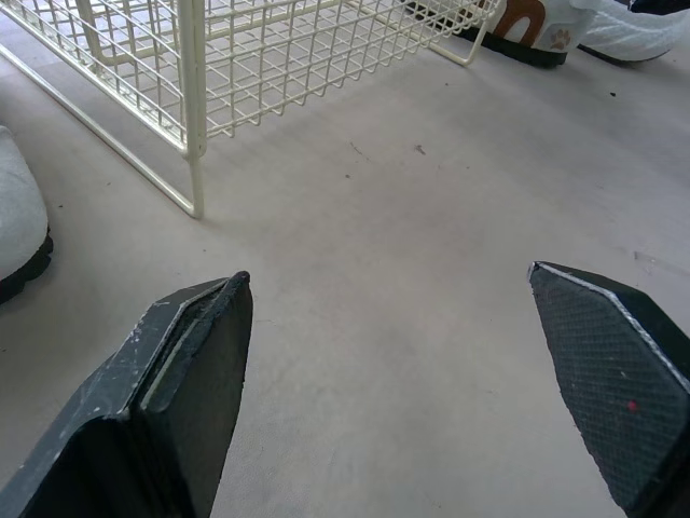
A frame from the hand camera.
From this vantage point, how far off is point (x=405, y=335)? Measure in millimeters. 158 mm
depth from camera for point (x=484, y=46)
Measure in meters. 0.35 m
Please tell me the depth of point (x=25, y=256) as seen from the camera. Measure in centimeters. 14 cm
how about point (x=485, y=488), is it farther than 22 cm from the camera no
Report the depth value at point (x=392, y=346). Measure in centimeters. 15 cm
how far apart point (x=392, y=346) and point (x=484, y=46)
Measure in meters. 0.30 m
